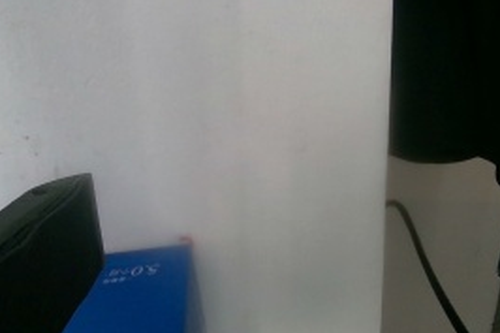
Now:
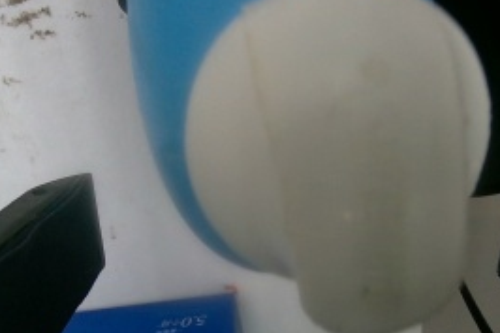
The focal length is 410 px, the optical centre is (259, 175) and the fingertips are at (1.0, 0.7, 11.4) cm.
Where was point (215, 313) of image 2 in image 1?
[169, 265]
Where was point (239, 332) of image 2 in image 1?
[194, 289]
